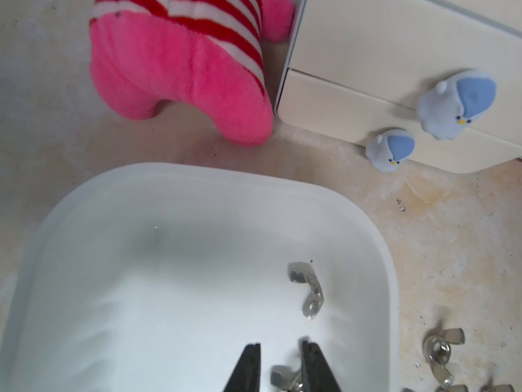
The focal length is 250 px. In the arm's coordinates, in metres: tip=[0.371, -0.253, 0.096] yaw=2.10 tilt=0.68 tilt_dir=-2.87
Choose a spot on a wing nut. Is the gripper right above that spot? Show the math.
Wing nut: at (282, 377)
Spot straight below the gripper: (265, 315)
Error right in the image ≈ 0.011 m
Error up in the image ≈ -0.038 m
Image right, in the arm's axes = (cos(yaw), sin(yaw)) = (cos(2.10), sin(2.10)) = (-0.505, 0.863)
Image up, in the arm's axes = (-sin(yaw), cos(yaw)) = (-0.863, -0.505)
Move = error right × image right + error up × image up = 0.011 × (-0.505, 0.863) + (-0.038) × (-0.863, -0.505) = (0.027, 0.029) m
New position = tip + move = (0.371, -0.253) + (0.027, 0.029) = (0.398, -0.224) m
Distance to move = √(0.027² + 0.029²) = 0.040 m
Lined up (within 0.02 m)? 0.040 ≥ 0.02, so no
